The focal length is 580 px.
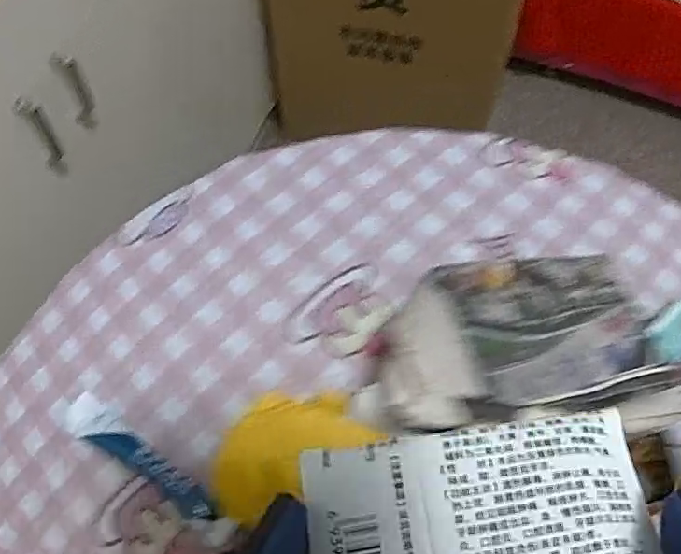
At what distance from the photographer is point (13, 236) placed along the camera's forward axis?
0.57m

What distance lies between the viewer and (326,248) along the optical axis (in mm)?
315

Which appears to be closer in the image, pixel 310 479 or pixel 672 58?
pixel 310 479

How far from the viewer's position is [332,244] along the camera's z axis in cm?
31.6

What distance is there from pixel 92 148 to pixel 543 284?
0.61 m

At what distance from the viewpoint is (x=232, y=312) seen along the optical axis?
0.985 feet

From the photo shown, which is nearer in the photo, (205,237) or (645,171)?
(205,237)

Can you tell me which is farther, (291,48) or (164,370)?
(291,48)

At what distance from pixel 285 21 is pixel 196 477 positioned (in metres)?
0.95

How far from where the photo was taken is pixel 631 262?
0.987 feet

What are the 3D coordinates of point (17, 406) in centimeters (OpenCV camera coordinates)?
(-18.7, 6.4, 28.3)

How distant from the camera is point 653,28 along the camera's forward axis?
3.541ft

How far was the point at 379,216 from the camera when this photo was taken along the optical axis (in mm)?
323

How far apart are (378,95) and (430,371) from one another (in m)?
0.97

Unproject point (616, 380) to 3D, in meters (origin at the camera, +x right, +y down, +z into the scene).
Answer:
(0.122, 0.045, 0.232)

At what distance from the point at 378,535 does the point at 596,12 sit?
4.313 ft

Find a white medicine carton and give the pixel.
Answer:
(477,549)

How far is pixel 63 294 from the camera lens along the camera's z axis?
314 millimetres
